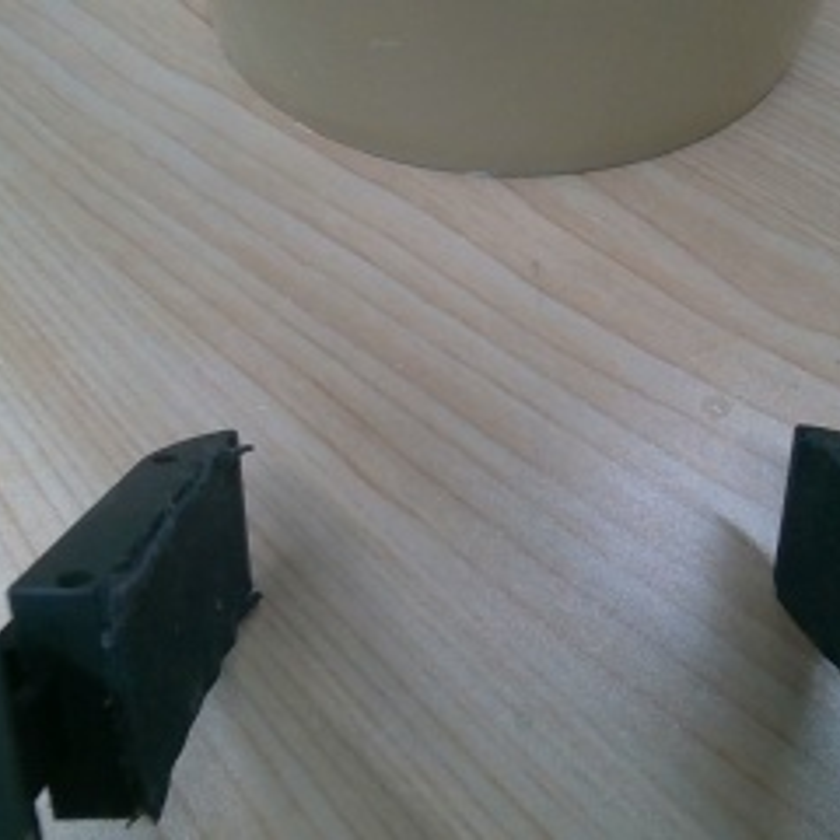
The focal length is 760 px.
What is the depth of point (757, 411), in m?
0.118
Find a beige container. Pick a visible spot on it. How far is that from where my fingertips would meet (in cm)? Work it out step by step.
Where the fingertips would meet: at (510, 464), depth: about 11.2 cm
Beige container: at (470, 85), depth: about 12.6 cm
Ahead = object depth - fingertip depth = 12.6 - 11.2 = 1.4 cm
Right of the fingertips: about -0.5 cm
Down from the fingertips: about -6.2 cm
Distance = sqrt(ahead^2 + right^2 + down^2) = sqrt(1.4^2 + (-0.5)^2 + (-6.2)^2) = 6.4 cm
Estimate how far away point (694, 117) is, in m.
0.140
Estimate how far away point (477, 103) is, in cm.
12.9
